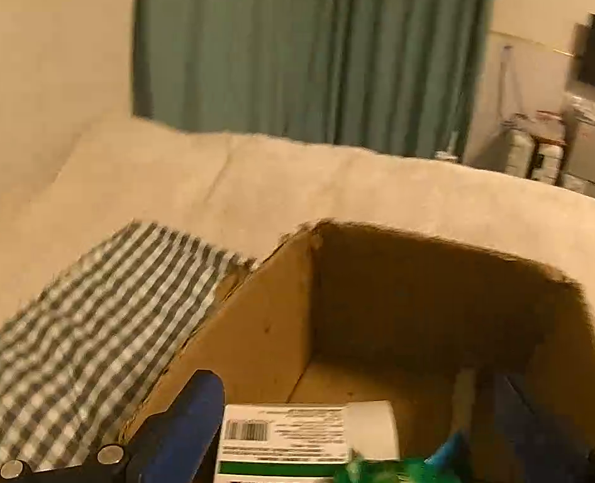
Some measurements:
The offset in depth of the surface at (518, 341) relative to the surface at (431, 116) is -73.2 inches.
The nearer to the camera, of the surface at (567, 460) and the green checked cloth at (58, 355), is the surface at (567, 460).
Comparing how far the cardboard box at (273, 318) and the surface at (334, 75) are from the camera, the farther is the surface at (334, 75).
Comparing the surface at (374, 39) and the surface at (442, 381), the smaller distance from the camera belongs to the surface at (442, 381).
